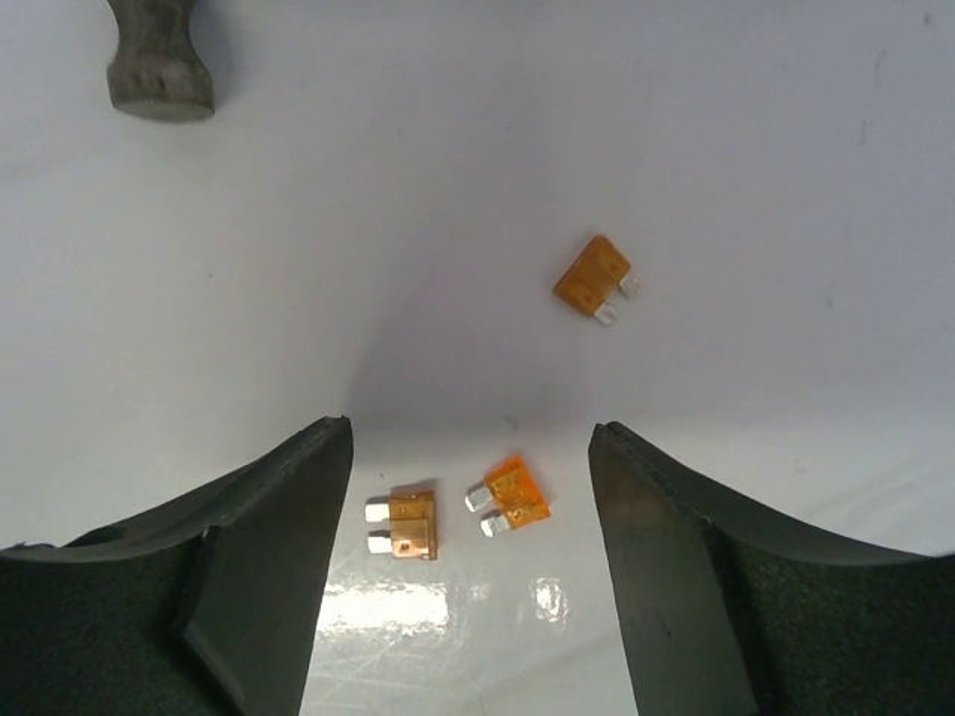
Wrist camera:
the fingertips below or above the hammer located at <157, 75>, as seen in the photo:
below
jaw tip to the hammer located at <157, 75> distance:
0.10 metres
